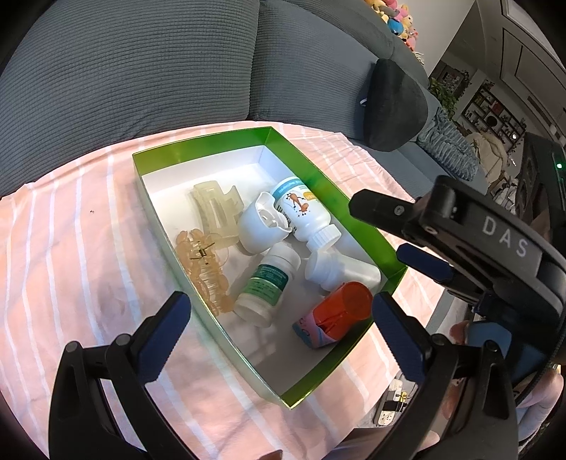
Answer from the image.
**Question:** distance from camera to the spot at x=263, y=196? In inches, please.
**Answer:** 8.6 inches

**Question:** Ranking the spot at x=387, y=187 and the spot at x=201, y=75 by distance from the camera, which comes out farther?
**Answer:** the spot at x=387, y=187

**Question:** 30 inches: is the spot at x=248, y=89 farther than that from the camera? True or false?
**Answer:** false

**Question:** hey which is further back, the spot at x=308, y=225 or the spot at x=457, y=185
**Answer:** the spot at x=308, y=225

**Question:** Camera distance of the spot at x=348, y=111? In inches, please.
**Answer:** 19.8 inches

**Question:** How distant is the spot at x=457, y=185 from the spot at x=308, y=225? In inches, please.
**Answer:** 7.3 inches

